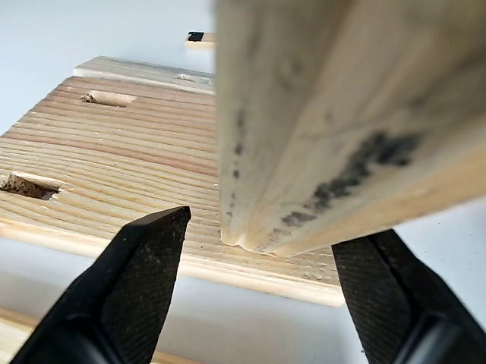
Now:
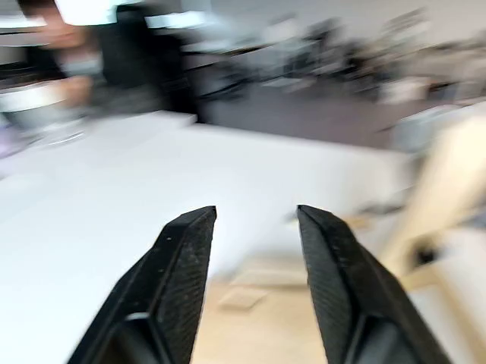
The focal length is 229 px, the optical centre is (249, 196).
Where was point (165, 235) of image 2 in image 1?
on the gripper
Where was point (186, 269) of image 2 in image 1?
on the gripper
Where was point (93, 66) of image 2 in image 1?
out of view
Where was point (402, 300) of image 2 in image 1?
on the gripper
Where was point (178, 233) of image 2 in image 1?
on the gripper
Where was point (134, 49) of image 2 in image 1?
out of view
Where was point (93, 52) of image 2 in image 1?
out of view
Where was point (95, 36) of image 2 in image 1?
out of view
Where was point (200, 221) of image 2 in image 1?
on the gripper
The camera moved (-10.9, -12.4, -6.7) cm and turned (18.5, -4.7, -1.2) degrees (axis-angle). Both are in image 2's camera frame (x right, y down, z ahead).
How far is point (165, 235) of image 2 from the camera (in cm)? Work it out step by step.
Same point in image 1: it moves with the camera, so can't triangulate
Depth by eye: about 6.9 cm
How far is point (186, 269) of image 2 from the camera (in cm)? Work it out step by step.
Same point in image 1: it moves with the camera, so can't triangulate
Depth by eye: about 6.7 cm
